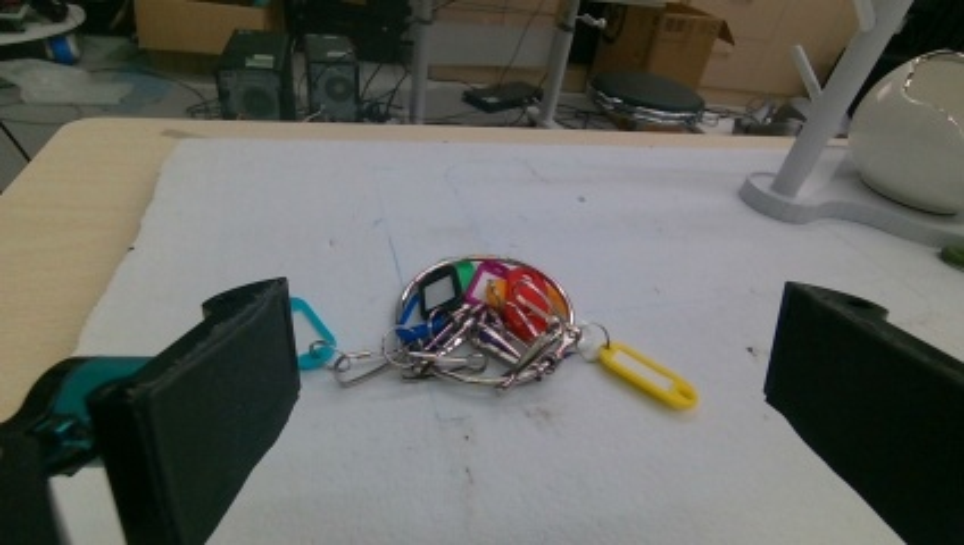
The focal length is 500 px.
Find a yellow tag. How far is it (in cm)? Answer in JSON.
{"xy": [674, 391], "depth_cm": 22.0}
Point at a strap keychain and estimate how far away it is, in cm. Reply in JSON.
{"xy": [483, 303], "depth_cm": 23.6}
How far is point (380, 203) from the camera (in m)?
0.32
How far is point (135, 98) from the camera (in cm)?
187.2
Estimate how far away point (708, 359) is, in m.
0.25
